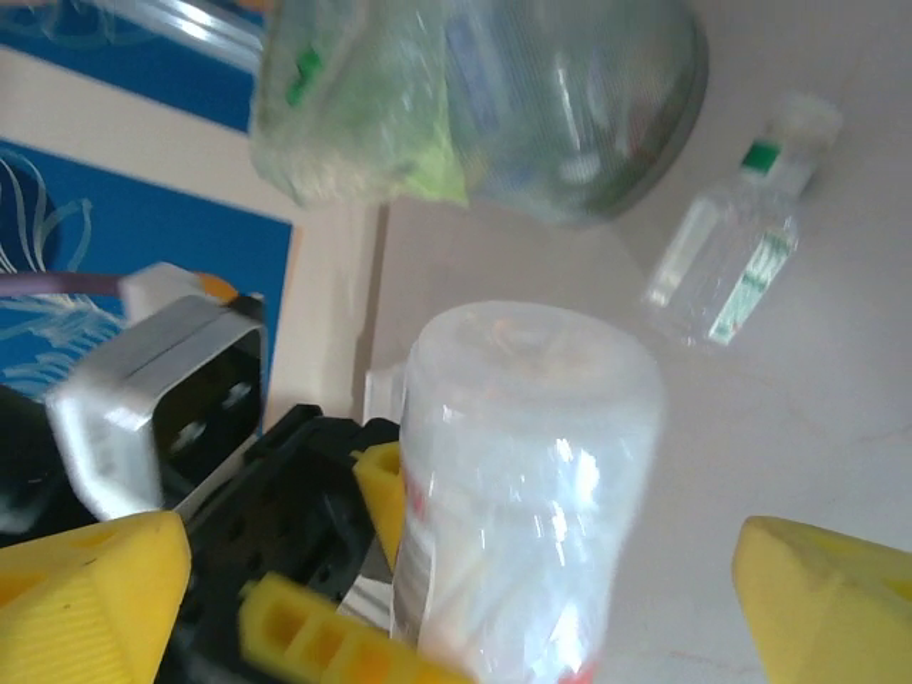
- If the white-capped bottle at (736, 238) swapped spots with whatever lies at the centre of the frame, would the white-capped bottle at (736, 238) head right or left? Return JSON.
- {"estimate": "left"}
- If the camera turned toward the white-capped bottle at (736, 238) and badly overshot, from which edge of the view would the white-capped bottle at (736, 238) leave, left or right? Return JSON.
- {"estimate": "left"}
